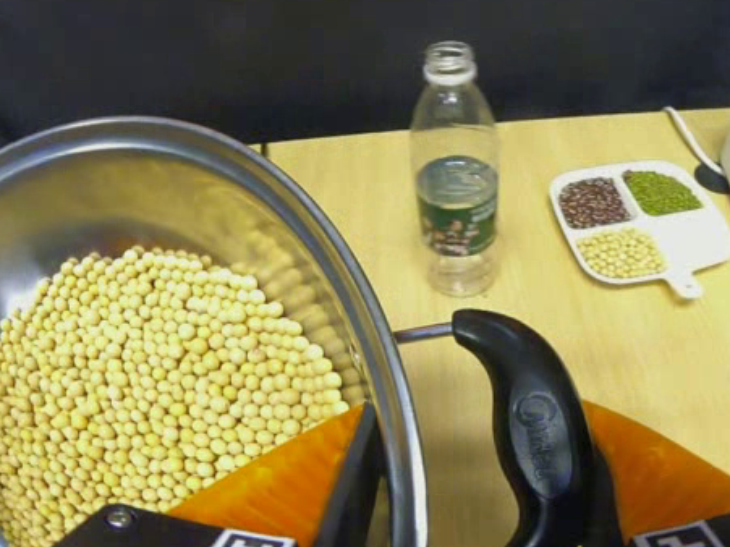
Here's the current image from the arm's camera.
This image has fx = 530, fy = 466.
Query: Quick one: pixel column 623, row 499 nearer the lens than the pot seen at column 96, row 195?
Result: yep
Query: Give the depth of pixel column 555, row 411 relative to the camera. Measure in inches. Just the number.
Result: 4.4
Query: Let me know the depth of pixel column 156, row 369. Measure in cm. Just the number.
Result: 19.1
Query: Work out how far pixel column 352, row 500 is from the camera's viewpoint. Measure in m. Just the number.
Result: 0.098
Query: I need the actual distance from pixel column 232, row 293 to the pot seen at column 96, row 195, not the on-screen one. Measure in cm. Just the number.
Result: 7.6
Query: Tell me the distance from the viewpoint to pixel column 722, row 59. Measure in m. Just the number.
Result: 0.527
